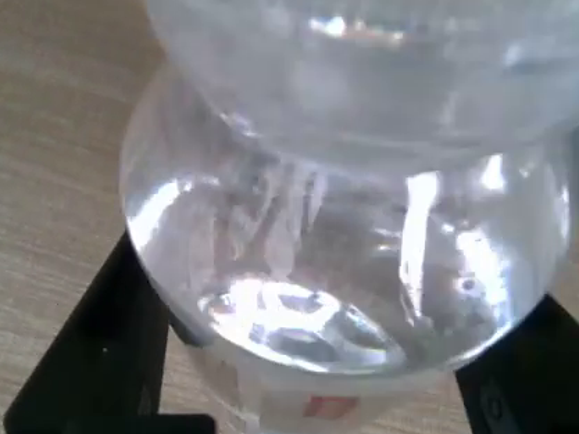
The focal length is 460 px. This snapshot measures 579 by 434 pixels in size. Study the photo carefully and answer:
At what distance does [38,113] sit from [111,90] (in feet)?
0.133

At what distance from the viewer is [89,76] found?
0.800 ft

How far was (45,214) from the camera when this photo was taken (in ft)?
0.679

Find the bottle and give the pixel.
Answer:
(342, 236)

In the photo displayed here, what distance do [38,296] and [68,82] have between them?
0.394 feet

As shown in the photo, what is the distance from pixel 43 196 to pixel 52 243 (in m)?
0.026

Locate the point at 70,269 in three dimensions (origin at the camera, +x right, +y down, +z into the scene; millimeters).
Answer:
(-101, 24, 200)

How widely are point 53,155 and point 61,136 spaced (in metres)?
0.012

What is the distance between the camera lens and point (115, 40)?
0.258 metres

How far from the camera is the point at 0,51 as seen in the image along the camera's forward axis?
23.4cm

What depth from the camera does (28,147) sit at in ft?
0.717

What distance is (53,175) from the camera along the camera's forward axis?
21.6 centimetres

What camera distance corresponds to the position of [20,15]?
0.244 metres

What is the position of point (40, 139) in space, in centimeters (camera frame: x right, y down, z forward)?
(-12.8, -4.0, 22.2)

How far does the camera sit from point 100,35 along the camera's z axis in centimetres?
25.6
